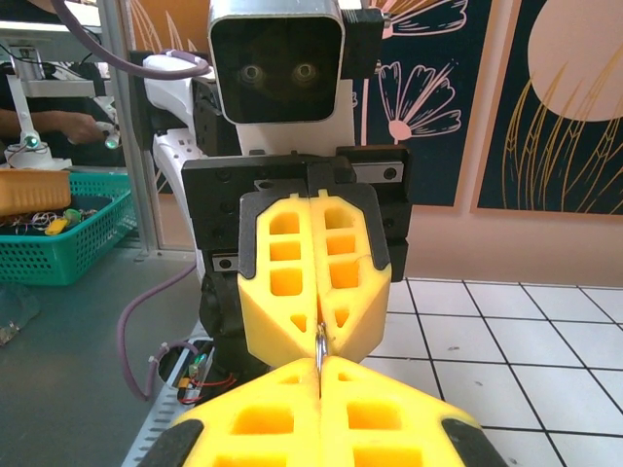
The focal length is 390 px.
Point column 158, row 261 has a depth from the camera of 721 millimetres.
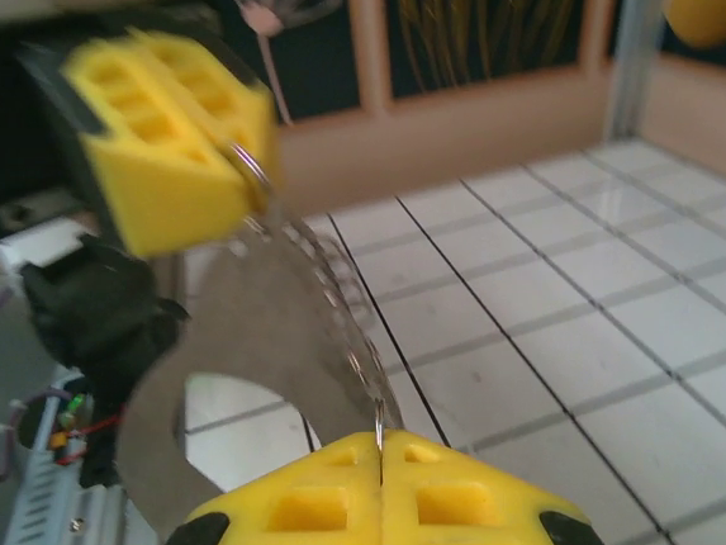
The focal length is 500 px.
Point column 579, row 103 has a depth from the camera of 801 millimetres.
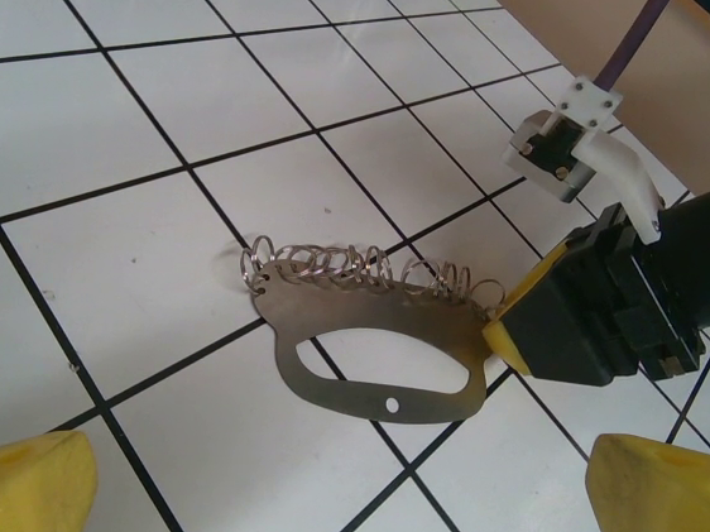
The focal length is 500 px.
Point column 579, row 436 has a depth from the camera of 295 millimetres.
